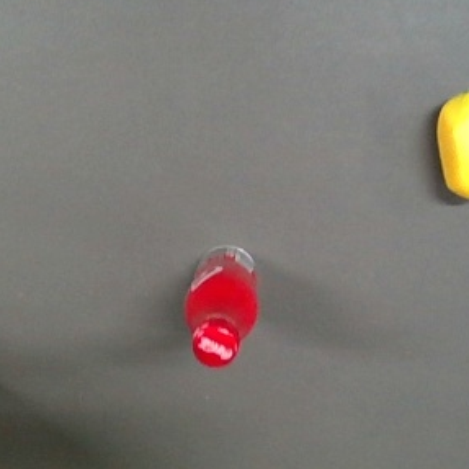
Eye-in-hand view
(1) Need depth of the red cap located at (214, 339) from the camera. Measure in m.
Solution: Roughly 0.369 meters from the viewpoint.
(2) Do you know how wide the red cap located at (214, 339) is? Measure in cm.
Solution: Best guess: 2.8 centimeters.
